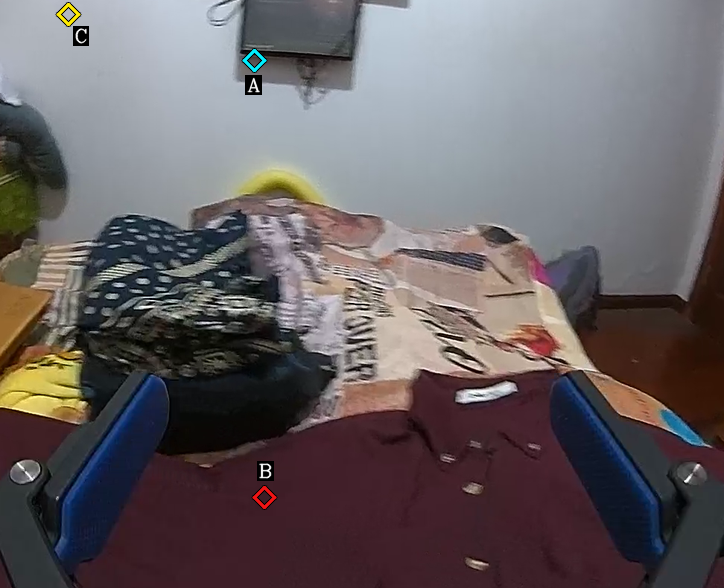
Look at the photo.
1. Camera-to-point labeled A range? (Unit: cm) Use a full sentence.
Judging by eye, the point labeled A is 138.1 cm from the camera.
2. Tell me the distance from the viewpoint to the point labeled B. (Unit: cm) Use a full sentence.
The range from the camera to the point labeled B is 37.9 cm.
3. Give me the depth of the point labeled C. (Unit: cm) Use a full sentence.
The distance between the lens and the point labeled C is 117.6 cm.
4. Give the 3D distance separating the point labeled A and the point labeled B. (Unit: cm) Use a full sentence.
Measured in 3D, the distance from the point labeled A to the point labeled B is 142.3 cm.
